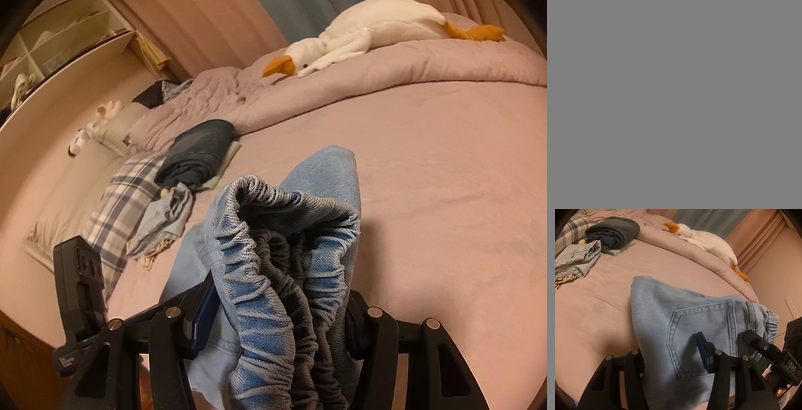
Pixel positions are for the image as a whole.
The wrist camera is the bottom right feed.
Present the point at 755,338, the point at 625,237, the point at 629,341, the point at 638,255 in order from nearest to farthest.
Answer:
the point at 755,338 → the point at 629,341 → the point at 625,237 → the point at 638,255

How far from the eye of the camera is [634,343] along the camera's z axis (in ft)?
0.480

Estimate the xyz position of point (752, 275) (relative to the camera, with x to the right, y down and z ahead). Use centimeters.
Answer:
(121.5, -57.5, 115.8)

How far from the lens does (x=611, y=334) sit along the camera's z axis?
0.132 m

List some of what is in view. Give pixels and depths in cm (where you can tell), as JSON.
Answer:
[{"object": "dark folded garment", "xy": [613, 233]}, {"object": "pink bed sheet", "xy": [601, 309], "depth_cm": 14.1}, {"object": "white plush goose", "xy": [703, 239], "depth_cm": 54.8}]

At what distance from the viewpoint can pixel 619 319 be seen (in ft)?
0.504

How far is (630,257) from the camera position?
0.866 ft

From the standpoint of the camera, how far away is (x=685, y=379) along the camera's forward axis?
0.093 metres

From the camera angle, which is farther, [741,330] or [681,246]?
[681,246]

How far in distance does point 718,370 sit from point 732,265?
85.9cm

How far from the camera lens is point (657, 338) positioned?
0.099 metres

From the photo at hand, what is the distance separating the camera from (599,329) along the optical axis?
12.2 cm

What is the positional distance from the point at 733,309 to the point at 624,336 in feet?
0.594

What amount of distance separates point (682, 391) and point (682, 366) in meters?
0.034

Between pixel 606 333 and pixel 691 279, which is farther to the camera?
pixel 691 279

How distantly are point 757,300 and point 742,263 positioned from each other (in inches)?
33.15

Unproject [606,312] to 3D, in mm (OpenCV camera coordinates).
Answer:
(-144, 4, 145)

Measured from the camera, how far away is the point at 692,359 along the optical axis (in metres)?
0.107
